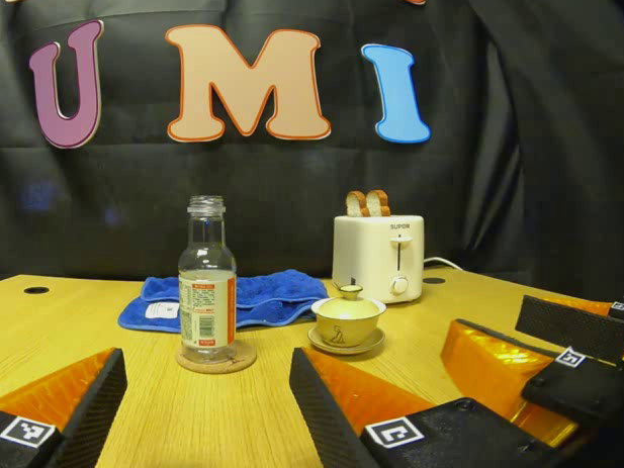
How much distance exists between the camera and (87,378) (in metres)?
0.09

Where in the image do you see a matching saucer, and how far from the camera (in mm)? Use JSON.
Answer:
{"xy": [350, 351], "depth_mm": 337}

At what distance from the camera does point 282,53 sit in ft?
1.98

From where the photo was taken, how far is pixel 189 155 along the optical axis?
1.954ft

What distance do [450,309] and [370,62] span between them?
62.1 cm

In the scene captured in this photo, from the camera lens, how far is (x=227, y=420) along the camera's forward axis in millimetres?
212

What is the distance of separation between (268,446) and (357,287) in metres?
0.22

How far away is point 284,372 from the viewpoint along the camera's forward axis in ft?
1.01

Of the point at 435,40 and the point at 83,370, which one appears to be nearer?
the point at 83,370

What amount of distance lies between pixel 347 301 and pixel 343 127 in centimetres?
46.8

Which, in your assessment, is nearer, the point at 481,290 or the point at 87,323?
the point at 87,323

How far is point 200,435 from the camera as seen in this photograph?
187 millimetres

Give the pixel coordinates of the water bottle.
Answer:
(205,279)

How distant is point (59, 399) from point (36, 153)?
71.4 cm

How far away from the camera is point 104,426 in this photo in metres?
0.08

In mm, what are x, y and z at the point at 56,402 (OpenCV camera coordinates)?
(-81, 72, 72)

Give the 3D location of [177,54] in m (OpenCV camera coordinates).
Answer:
(-0.258, -0.441, 0.546)

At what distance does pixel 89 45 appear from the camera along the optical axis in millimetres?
479

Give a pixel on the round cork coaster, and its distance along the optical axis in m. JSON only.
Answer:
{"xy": [216, 358], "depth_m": 0.311}

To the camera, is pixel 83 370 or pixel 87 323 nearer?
pixel 83 370
